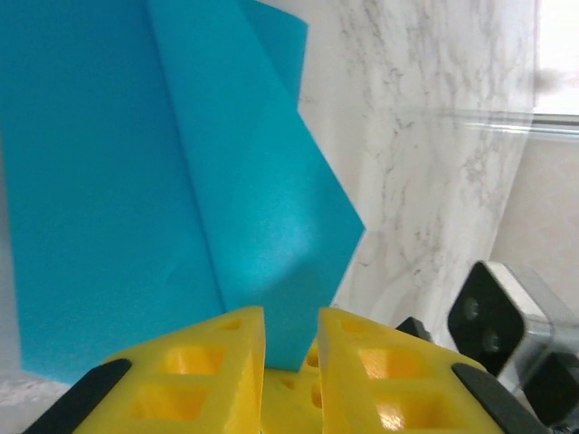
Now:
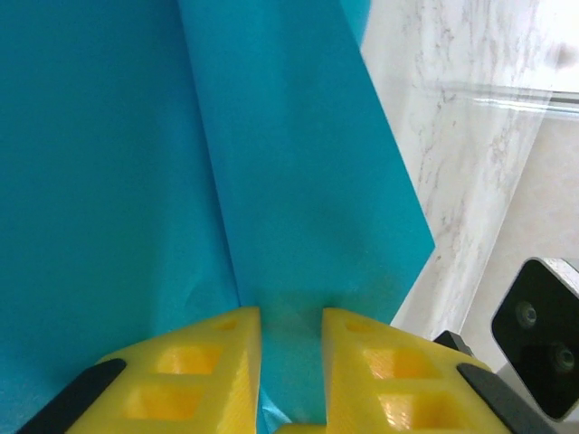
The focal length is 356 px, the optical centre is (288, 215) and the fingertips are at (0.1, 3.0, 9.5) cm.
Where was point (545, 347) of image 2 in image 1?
[481, 333]
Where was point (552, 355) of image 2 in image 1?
[485, 339]
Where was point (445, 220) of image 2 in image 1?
[420, 235]
